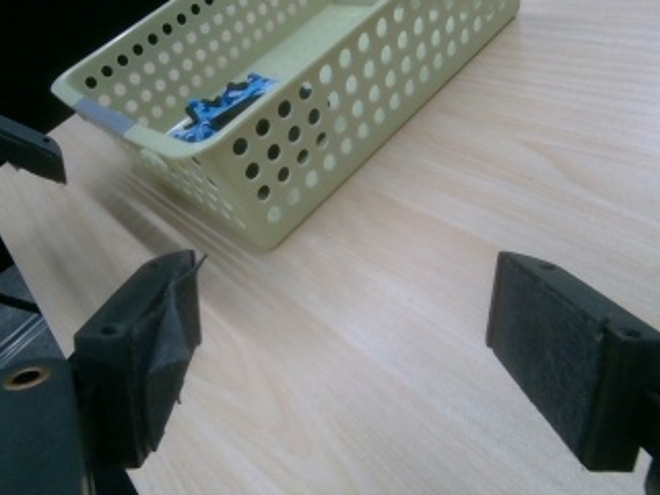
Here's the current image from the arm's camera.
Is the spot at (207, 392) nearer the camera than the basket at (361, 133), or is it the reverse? The spot at (207, 392)
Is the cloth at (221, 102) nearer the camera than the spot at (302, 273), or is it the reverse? The spot at (302, 273)
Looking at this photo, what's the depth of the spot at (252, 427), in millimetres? Approximately 197 millimetres
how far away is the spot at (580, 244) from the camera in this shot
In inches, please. Approximately 8.2 inches
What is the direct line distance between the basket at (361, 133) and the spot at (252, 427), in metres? Approximately 0.173 metres
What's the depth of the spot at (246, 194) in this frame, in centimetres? Approximately 22.2 centimetres
